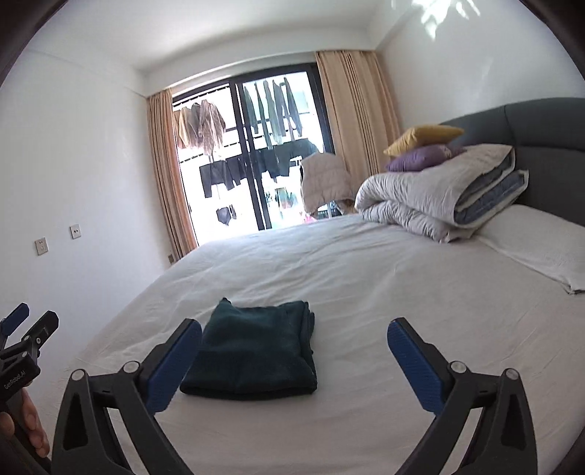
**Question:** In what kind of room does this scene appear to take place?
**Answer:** The scene appears to take place in a bedroom with pale walls and a large window.

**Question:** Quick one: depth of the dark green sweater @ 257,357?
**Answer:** The dark green sweater @ 257,357 has a depth from the camera of 13.2 inches.

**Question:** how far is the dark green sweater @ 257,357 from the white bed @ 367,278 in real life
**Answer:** In the real scene, the white bed @ 367,278 and the dark green sweater @ 257,357 are separated by 17.0 inches, point to point.

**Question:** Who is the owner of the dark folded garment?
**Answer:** The owner of the dark folded garment cannot be determined from the photo.

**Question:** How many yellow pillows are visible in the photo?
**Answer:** There is one yellow pillow visible.

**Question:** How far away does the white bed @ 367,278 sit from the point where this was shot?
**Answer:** The range from the camera to the white bed @ 367,278 is 25.5 inches.

